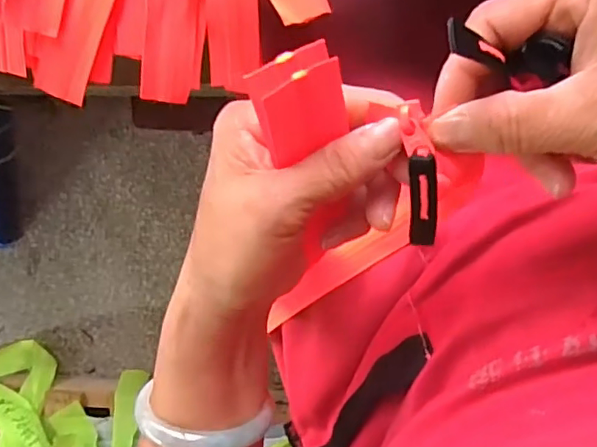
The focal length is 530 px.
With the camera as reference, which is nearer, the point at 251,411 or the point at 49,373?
the point at 251,411

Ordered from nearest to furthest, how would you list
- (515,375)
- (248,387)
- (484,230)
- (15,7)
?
(515,375) → (248,387) → (484,230) → (15,7)

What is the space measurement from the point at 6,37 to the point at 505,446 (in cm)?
37.5

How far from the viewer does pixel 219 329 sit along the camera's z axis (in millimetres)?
242

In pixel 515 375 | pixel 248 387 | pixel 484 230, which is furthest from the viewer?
pixel 484 230

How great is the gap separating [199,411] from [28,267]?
1098 millimetres

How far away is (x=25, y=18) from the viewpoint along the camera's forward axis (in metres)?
0.35

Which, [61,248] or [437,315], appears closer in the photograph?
[437,315]

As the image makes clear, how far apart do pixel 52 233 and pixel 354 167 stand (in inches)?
44.93

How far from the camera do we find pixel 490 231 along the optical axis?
0.30 metres

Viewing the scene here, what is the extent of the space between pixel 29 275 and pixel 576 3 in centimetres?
125.8

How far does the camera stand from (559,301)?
24.1 centimetres

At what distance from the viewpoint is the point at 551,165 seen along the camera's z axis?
0.642 ft

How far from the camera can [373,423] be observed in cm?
31.0

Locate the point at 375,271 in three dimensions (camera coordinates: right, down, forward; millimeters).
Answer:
(50, 31, 338)

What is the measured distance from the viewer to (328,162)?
0.21 m

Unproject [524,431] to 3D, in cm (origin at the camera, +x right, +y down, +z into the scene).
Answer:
(9.5, 8.8, 21.8)

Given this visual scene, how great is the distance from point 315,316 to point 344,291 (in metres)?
0.03

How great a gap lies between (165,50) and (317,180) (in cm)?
19.3

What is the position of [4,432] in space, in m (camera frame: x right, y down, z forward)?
(-0.557, 0.399, 1.058)

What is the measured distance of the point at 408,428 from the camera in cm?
26.9

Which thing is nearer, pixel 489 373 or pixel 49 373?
pixel 489 373

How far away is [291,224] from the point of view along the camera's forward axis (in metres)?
0.21
